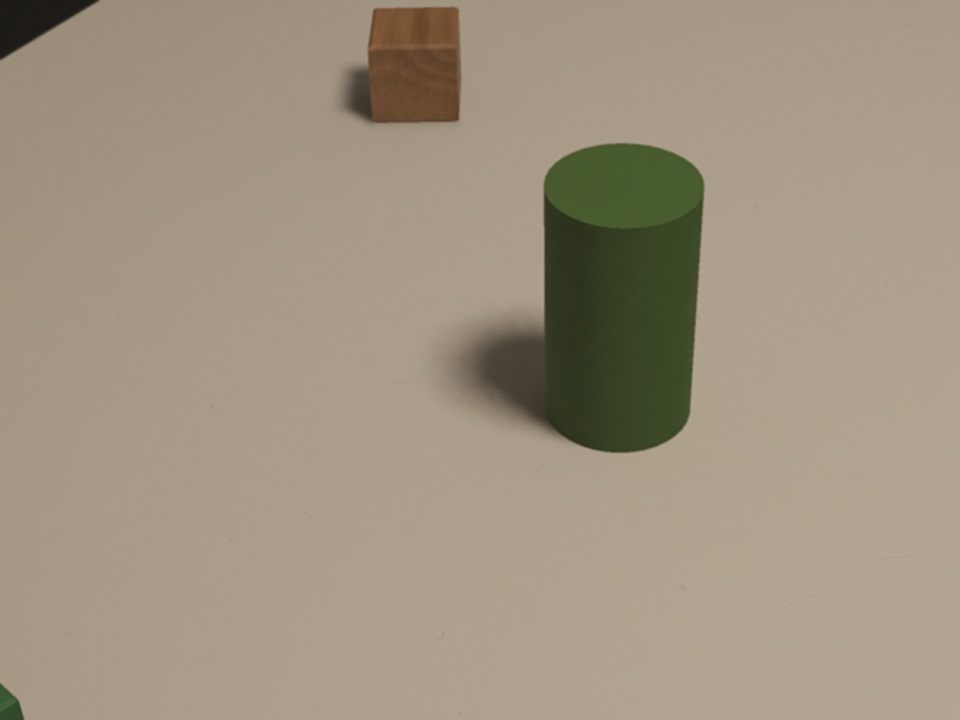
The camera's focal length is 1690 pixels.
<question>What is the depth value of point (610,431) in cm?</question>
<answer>Roughly 51.6 cm.</answer>
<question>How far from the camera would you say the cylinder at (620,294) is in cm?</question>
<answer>48.4 cm or so.</answer>
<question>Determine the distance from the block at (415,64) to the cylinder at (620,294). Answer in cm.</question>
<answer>Straight line: 21.7 cm.</answer>
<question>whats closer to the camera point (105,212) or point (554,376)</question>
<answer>Point (554,376).</answer>
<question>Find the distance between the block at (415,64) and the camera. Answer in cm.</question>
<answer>About 66.7 cm from the camera.</answer>
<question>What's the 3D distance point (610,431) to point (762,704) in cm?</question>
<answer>Around 10.7 cm, point to point.</answer>
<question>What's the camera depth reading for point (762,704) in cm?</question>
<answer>Roughly 44.1 cm from the viewpoint.</answer>
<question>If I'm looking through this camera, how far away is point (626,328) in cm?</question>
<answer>Around 49.2 cm.</answer>
